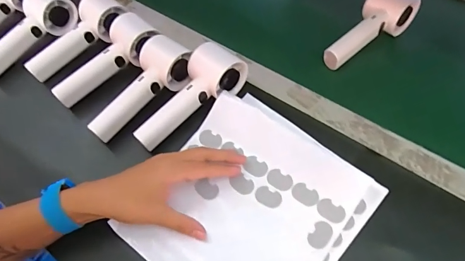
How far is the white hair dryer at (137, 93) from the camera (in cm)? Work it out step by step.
Edges: (174, 41), (104, 142)
True span ≈ 15.6 cm
Span in the image = √((174 - 104)² + (142 - 41)²) = 123 px
Focal length ≈ 350 px
Distance = focal length × true span / span in the image = 350 × 15.6 / 123 = 44.4 cm
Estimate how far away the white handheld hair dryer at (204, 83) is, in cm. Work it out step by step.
Edges: (224, 48), (148, 151)
True span ≈ 15.8 cm
Span in the image = √((224 - 148)² + (151 - 48)²) = 128 px
Distance = focal length × true span / span in the image = 350 × 15.8 / 128 = 43.2 cm
